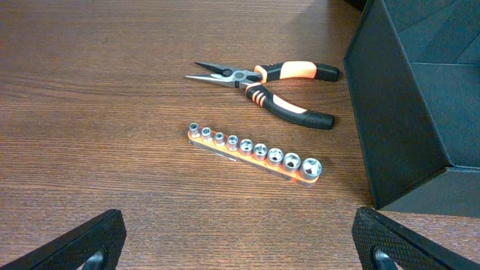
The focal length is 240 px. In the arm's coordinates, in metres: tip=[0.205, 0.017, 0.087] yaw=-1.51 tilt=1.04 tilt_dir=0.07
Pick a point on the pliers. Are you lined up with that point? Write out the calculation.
Pliers: pixel (232, 77)
Where the gripper would land if lowered straight down: (241, 255)
Error right in the image ~ -0.010 m
Error up in the image ~ 0.172 m
Image right, in the arm's axes = (cos(yaw), sin(yaw)) = (cos(-1.51), sin(-1.51)) = (0.061, -0.998)
Image up, in the arm's axes = (-sin(yaw), cos(yaw)) = (0.998, 0.061)
Move = error right * image right + error up * image up = -0.010 * (0.061, -0.998) + 0.172 * (0.998, 0.061) = (0.171, 0.020) m
Target = tip + move = (0.205, 0.017) + (0.171, 0.020) = (0.376, 0.037) m
Length of the move = sqrt(0.171**2 + 0.020**2) = 0.172 m
Lined up (within 0.02 m)? 0.172 >= 0.02, so no
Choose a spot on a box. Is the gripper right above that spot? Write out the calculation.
Box: pixel (433, 97)
Where the gripper would land if lowered straight down: (241, 255)
Error right in the image ~ 0.202 m
Error up in the image ~ 0.149 m
Image right, in the arm's axes = (cos(yaw), sin(yaw)) = (cos(-1.51), sin(-1.51)) = (0.061, -0.998)
Image up, in the arm's axes = (-sin(yaw), cos(yaw)) = (0.998, 0.061)
Move = error right * image right + error up * image up = 0.202 * (0.061, -0.998) + 0.149 * (0.998, 0.061) = (0.161, -0.193) m
Target = tip + move = (0.205, 0.017) + (0.161, -0.193) = (0.366, -0.176) m
Length of the move = sqrt(0.161**2 + (-0.193)**2) = 0.251 m
Lined up (within 0.02 m)? 0.251 >= 0.02, so no
